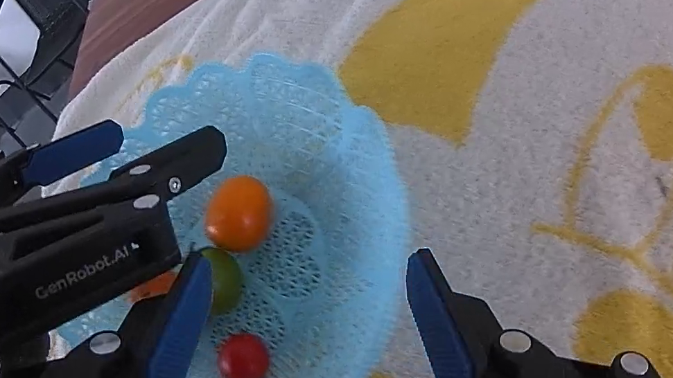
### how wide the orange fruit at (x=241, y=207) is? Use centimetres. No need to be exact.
3

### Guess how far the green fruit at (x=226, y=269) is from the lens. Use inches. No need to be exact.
8

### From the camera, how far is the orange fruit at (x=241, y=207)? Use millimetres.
214

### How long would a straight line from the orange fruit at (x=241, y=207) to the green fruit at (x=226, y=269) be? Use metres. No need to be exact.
0.03

